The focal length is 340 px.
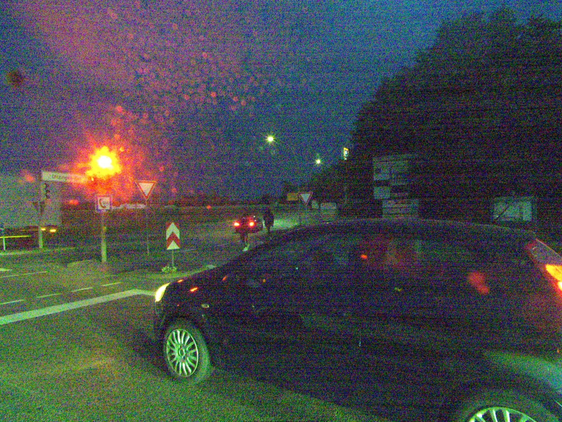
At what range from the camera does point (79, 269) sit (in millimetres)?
10390

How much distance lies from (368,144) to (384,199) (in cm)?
431

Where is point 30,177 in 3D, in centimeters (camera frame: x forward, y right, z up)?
(2042, -1495, 193)

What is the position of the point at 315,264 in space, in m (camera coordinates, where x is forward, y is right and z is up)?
(4.17, 0.41, -0.63)

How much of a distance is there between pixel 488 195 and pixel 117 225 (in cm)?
3224

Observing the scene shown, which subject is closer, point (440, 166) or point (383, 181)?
point (440, 166)

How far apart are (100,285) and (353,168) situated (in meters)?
21.1

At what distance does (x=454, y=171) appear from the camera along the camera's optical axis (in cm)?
2247

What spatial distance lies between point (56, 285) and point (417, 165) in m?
19.4

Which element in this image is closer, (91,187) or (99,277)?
(99,277)

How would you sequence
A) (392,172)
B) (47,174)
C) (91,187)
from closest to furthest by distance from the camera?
1. (91,187)
2. (47,174)
3. (392,172)

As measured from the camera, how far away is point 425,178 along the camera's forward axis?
2145 centimetres

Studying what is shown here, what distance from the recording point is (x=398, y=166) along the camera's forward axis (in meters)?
24.9

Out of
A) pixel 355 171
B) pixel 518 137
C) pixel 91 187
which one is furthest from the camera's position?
pixel 355 171

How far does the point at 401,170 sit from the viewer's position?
24802mm

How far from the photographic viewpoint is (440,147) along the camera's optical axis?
74.5 feet

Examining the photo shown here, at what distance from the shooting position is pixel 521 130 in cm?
1991

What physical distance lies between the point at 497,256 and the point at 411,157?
24.1 metres

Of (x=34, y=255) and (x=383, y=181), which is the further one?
(x=383, y=181)

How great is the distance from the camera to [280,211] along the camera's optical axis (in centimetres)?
7042

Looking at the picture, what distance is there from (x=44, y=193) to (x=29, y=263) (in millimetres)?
6365

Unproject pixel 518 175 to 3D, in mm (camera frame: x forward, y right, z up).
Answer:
(20190, 13788, 1969)

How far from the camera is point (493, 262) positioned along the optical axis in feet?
6.56
